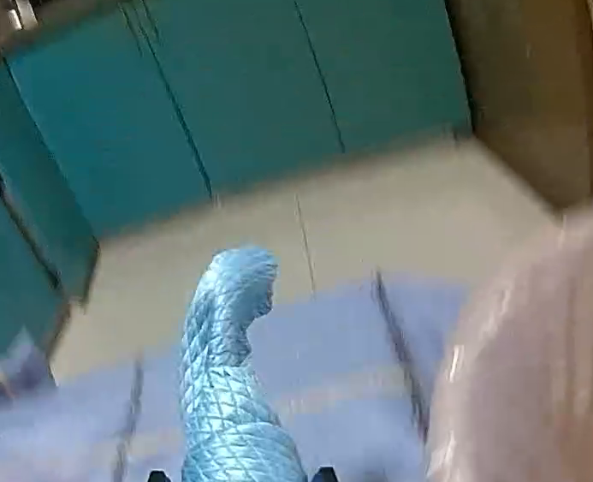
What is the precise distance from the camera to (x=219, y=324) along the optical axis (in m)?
0.12

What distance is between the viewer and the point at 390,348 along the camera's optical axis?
0.27 metres

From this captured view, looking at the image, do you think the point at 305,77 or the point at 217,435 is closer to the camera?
the point at 217,435

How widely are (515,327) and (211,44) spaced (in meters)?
1.39

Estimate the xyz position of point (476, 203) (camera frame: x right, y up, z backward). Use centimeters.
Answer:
(45.3, 10.9, -128.8)

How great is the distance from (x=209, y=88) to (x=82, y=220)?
58.2 centimetres

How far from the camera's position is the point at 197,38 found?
55.50 inches

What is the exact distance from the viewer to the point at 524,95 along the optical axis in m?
1.14

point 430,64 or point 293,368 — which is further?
point 430,64

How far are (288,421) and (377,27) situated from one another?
1398 millimetres

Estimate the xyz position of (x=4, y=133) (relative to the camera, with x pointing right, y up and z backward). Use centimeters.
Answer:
(-75.8, 32.3, -124.0)

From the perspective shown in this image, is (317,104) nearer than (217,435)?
No

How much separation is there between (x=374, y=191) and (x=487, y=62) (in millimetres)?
489

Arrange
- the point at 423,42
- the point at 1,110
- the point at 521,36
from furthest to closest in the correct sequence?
the point at 423,42, the point at 1,110, the point at 521,36

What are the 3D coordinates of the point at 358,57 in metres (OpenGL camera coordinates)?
(0.186, 0.537, -1.468)

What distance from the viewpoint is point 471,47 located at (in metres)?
1.37

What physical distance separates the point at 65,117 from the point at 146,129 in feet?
0.83

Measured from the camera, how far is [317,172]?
5.360 feet

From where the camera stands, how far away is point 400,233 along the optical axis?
1.26m

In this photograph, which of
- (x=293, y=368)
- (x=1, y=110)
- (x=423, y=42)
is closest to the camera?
(x=293, y=368)

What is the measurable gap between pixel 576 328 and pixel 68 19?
59.43 inches

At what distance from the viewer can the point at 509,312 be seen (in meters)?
0.20

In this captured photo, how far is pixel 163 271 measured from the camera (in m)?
1.43
